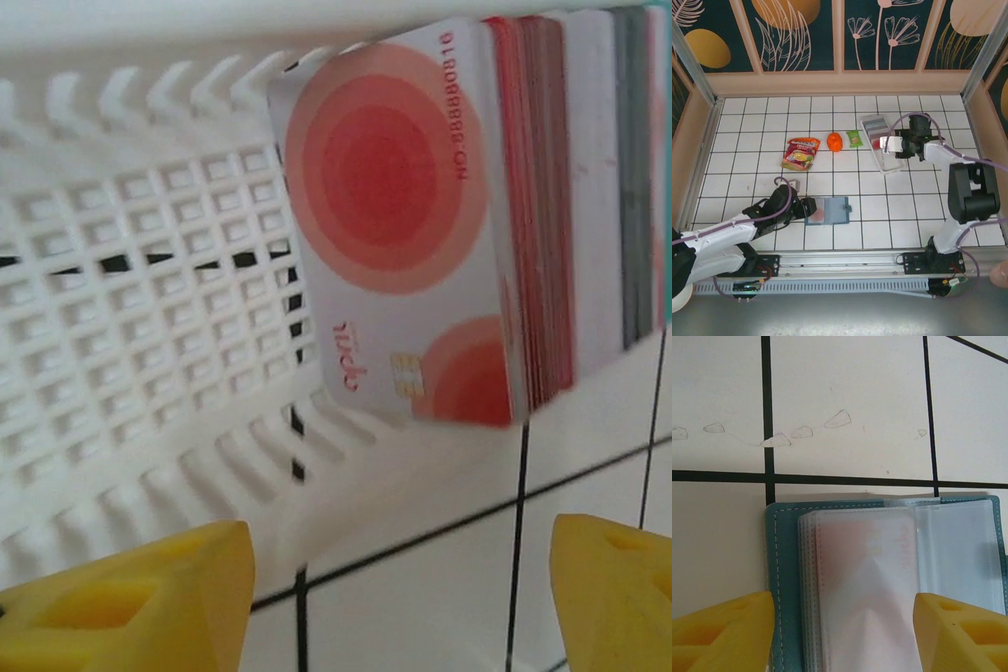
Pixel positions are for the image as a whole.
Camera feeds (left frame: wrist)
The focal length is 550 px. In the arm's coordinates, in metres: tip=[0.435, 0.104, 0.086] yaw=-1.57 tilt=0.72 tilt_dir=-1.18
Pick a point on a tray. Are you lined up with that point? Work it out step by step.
Tray: at (120, 315)
Spot straight below the gripper: (244, 443)
Offset right in the image: about -0.025 m
Offset up in the image: about 0.036 m
Image right, in the arm's axes = (cos(yaw), sin(yaw)) = (cos(-1.57), sin(-1.57)) = (0.001, -1.000)
Image up, in the arm's axes = (-sin(yaw), cos(yaw)) = (1.000, 0.001)
Move = offset right * image right + offset up * image up = -0.025 * (0.001, -1.000) + 0.036 * (1.000, 0.001) = (0.036, 0.025) m
New position = tip + move = (0.435, 0.104) + (0.036, 0.025) = (0.471, 0.129) m
Distance to move = sqrt(0.036^2 + 0.025^2) = 0.044 m
Lined up (within 0.02 m)? 0.044 >= 0.02, so no
